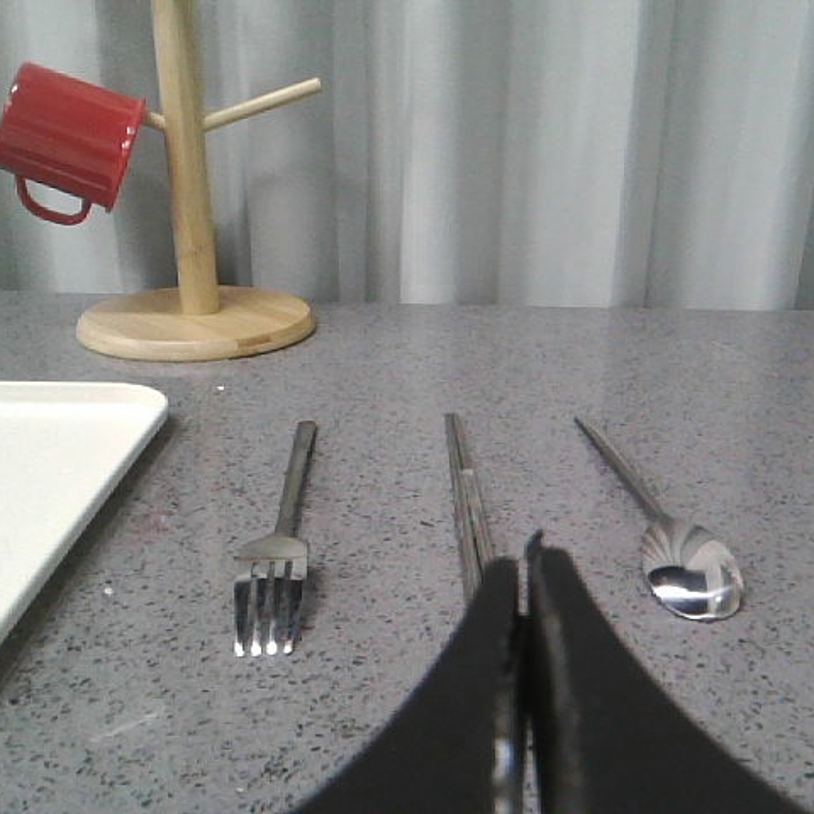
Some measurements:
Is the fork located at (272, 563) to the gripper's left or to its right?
left
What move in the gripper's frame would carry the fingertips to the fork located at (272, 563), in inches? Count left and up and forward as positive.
(3.5, -3.6, 6.1)
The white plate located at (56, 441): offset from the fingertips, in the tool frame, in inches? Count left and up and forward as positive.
(8.7, -3.7, 10.5)
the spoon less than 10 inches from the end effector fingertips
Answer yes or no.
yes
